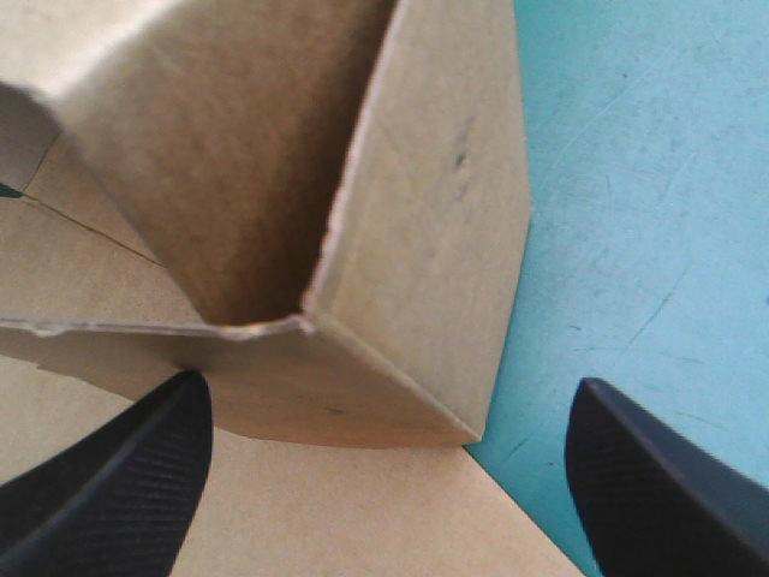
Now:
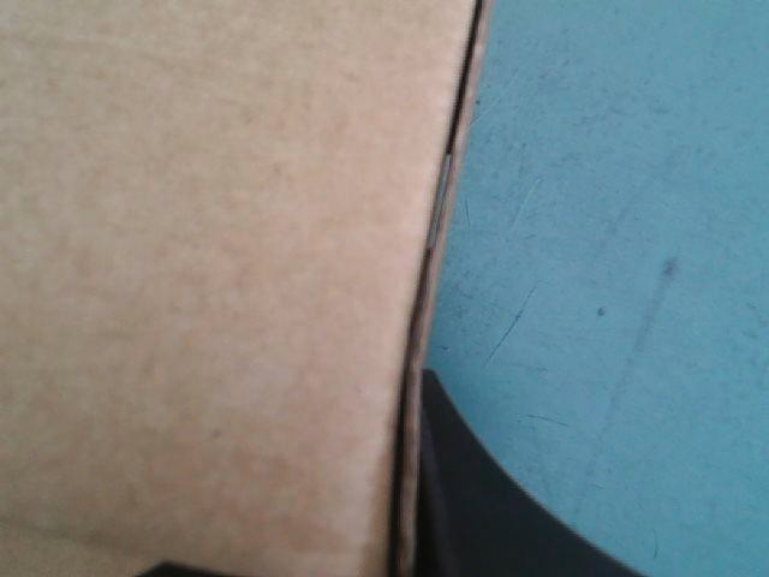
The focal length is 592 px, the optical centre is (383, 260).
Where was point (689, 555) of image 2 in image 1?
out of view
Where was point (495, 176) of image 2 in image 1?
[643, 150]
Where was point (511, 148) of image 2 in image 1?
[662, 122]
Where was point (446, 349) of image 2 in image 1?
[578, 330]
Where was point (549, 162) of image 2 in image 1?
[708, 136]
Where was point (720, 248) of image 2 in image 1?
out of view
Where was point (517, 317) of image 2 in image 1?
[665, 301]
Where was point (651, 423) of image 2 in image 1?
out of view
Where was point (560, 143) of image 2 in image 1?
[721, 116]
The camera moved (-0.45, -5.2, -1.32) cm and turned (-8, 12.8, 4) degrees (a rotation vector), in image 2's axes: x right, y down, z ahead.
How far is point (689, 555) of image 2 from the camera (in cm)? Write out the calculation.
Match in image 1: out of view, so can't triangulate
Depth by eye ~ 25.7 cm
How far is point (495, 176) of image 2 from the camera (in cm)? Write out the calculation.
Match in image 1: (643, 150)
Lens distortion: small
Corrected for the turn = (643, 150) rotated by (8, -12.8, -4) degrees = (493, 59)
Disparity in y = 59 - 176 = -117 px
Pixels from centre = 59 - 260 = -201 px
Depth = (focal length * move down - pixels from centre * move ahead) / disparity = (592 * (-5.2) - (-201) * (-1.32)) / (-117) = (-3078.4 - 265.32) / (-117) = -3343.72 / (-117) = 28.6 cm
